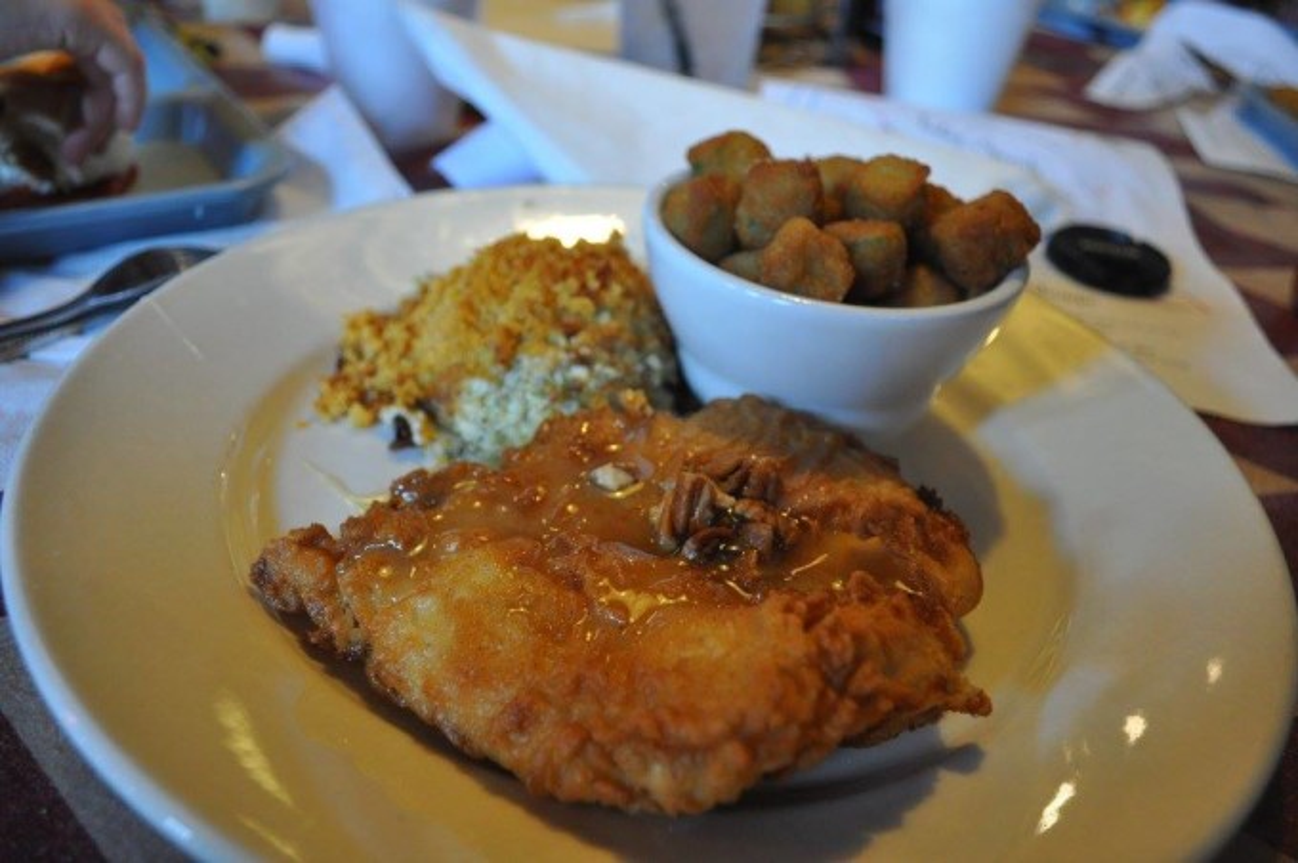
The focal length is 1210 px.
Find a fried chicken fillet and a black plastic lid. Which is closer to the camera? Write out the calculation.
Fried chicken fillet: at (648, 604), depth ≈ 25.2 cm
Black plastic lid: at (1109, 260), depth ≈ 47.5 cm
Depths: 25.2 < 47.5
Answer: fried chicken fillet
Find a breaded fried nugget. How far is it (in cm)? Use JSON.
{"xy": [983, 239], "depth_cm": 30.2}
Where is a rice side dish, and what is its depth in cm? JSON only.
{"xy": [502, 350], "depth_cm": 34.4}
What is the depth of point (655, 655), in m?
0.239
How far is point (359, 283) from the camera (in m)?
0.378
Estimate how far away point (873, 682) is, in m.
0.233
